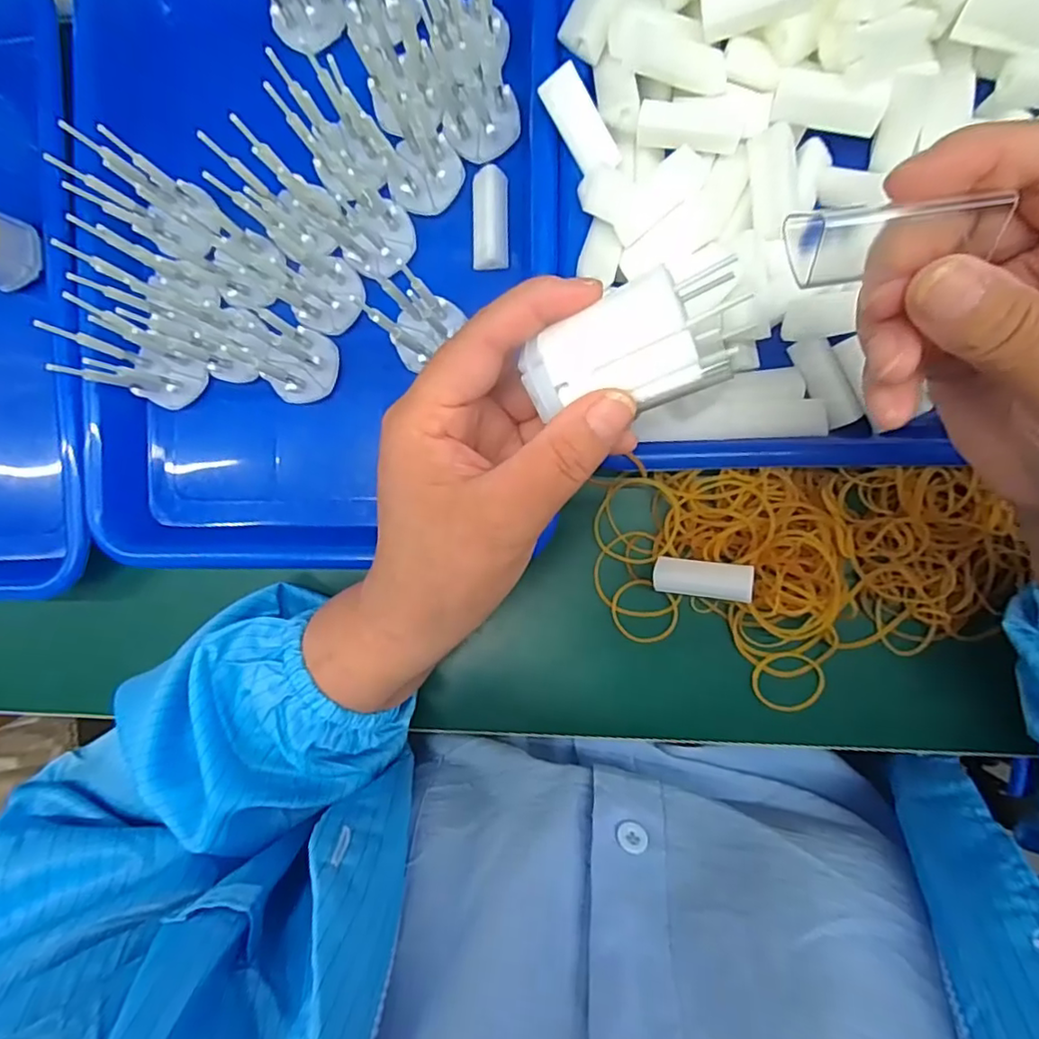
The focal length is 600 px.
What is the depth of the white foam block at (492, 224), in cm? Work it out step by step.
Edges: (489, 164), (491, 271)
True size: about 5.4 cm
Size in the image = sqrt((491 - 489)^2 + (271 - 164)^2) = 107 px
Depth = focal length * true size / size in the image = 600 * 5.4 / 107 = 30.3 cm
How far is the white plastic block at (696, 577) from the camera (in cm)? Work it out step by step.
Edges: (652, 574), (753, 585)
True size: about 5.0 cm
Size in the image = sqrt((753 - 652)^2 + (585 - 574)^2) = 102 px
Depth = focal length * true size / size in the image = 600 * 5.0 / 102 = 29.4 cm
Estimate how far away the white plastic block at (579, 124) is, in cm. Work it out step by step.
Edges: (560, 66), (614, 168)
True size: about 5.1 cm
Size in the image = sqrt((614 - 560)^2 + (168 - 66)^2) = 115 px
Depth = focal length * true size / size in the image = 600 * 5.1 / 115 = 26.6 cm
